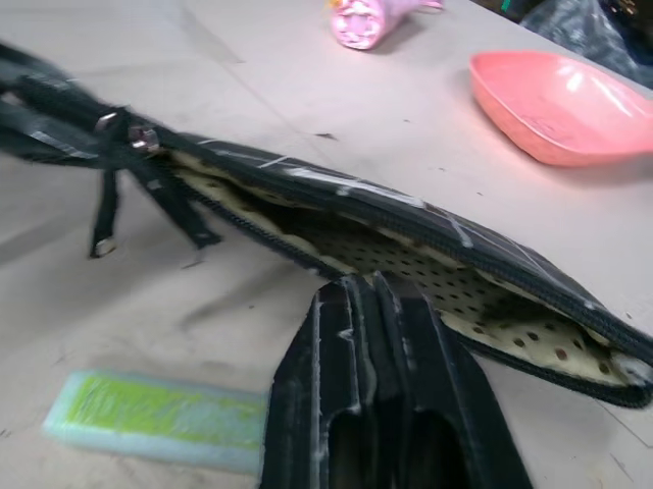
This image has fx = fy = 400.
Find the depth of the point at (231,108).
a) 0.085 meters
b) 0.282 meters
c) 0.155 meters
b
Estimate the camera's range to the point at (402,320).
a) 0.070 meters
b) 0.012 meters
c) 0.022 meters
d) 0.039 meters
a
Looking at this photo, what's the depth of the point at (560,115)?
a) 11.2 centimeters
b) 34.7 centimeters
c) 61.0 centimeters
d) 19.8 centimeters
b
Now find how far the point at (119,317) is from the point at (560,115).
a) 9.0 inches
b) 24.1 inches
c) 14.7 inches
c
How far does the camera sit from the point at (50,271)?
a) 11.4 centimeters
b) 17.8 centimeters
b
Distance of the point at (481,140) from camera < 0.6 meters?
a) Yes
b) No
a
